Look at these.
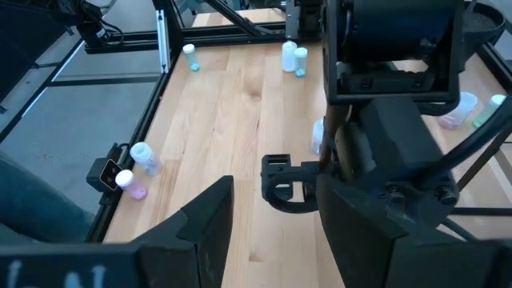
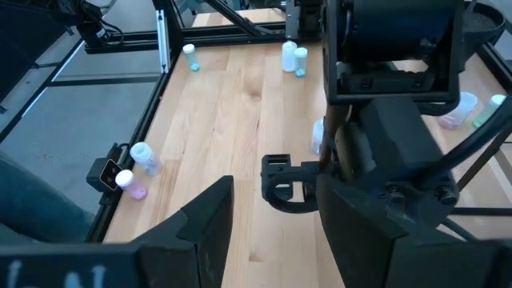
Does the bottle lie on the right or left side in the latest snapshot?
left

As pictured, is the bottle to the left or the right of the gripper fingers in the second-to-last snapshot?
left

